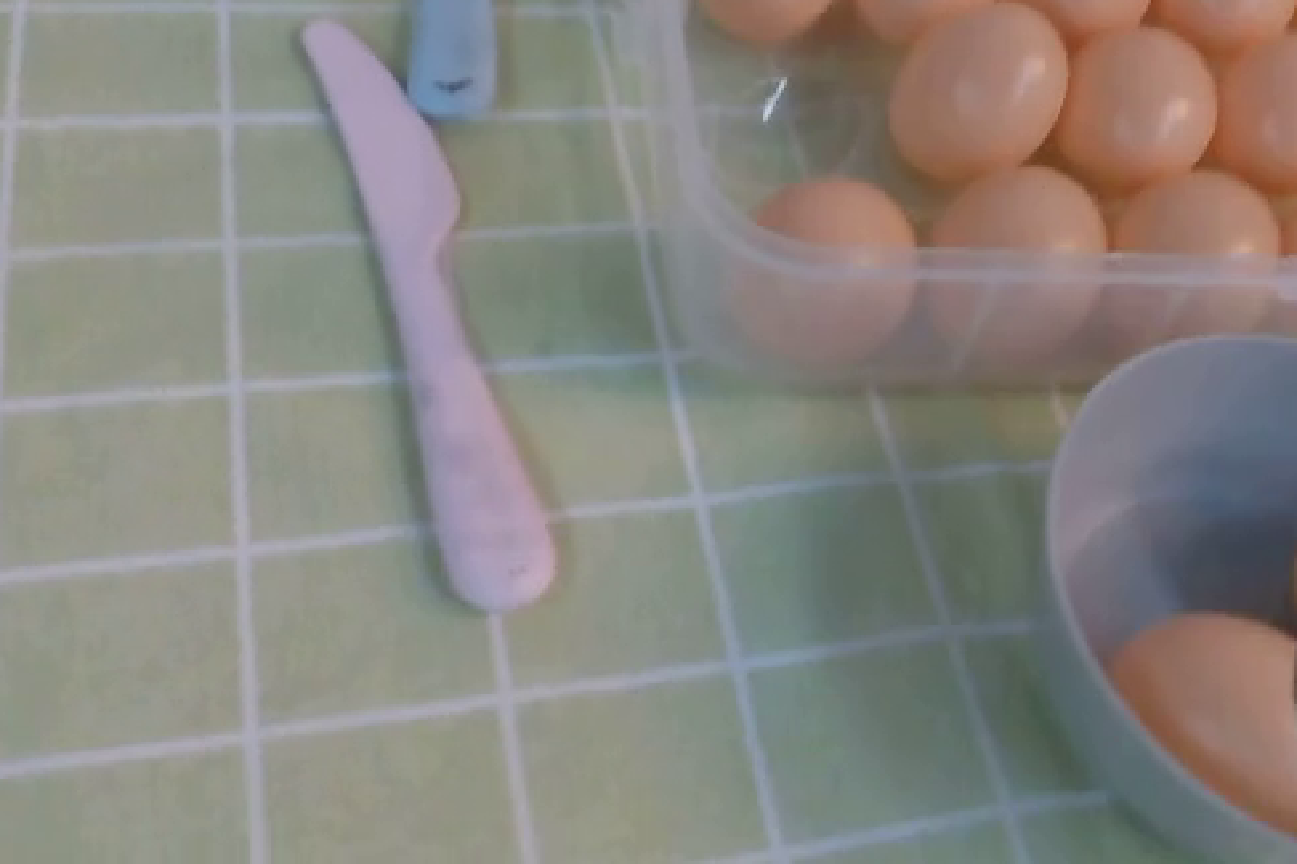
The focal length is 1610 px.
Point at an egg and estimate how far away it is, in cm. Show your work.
Location: (982, 81)
Endpoints: (889, 122), (1066, 63)
Size in the image = √((1066 - 889)² + (122 - 63)²) = 187 px
True size ≈ 4.8 cm
Distance = focal length × true size / size in the image = 1610 × 4.8 / 187 = 41.3 cm
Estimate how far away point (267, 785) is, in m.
0.30
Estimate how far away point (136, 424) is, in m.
0.34
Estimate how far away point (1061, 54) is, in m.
0.41
